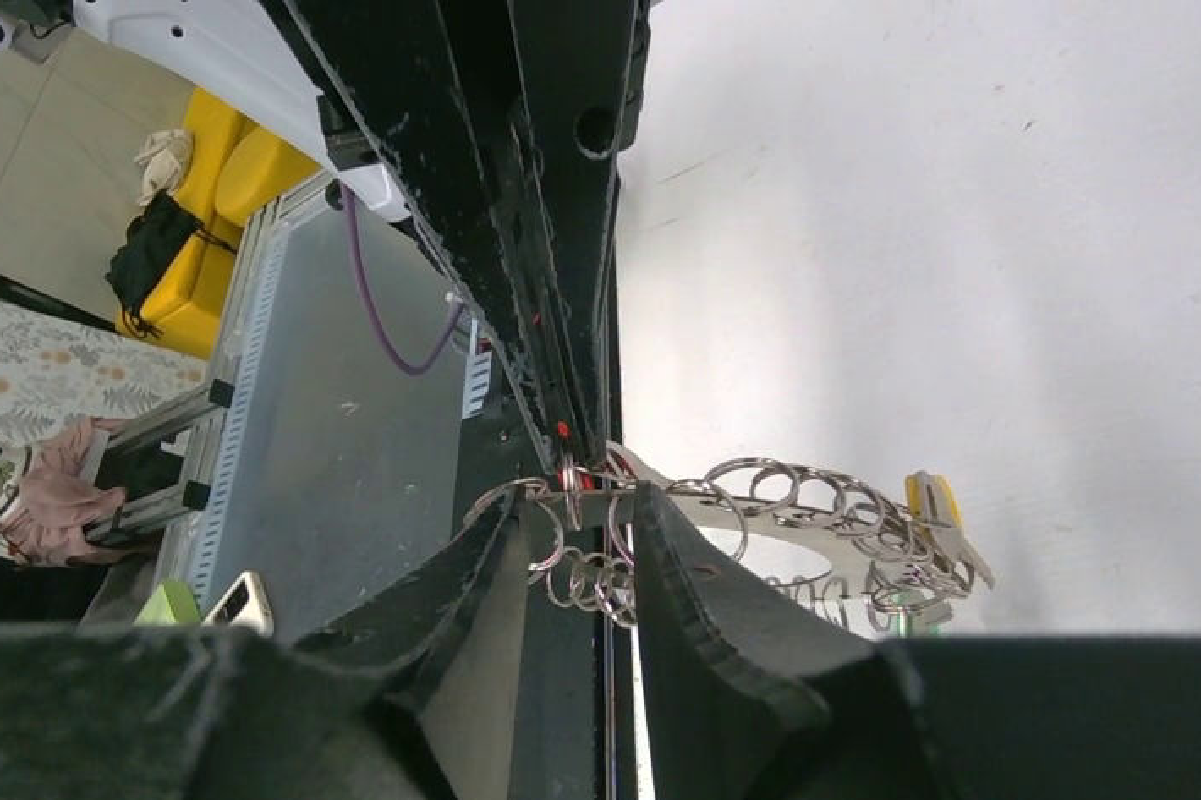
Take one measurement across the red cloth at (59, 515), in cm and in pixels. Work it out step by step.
Actual size ≈ 16.2 cm
Opposite edges: (55, 437), (62, 565)
Size in pixels = √((62 − 55)² + (565 − 437)²) = 128 px
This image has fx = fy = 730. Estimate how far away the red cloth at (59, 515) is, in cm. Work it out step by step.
Distance from the camera = focal length × actual size / size in pixels = 730 × 16.2 / 128 = 92.4 cm
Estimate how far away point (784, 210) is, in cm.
48.1
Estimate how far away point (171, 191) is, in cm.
243.0
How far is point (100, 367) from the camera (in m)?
2.24
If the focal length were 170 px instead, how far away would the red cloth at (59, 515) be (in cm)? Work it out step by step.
Distance from the camera = focal length × actual size / size in pixels = 170 × 16.2 / 128 = 21.5 cm
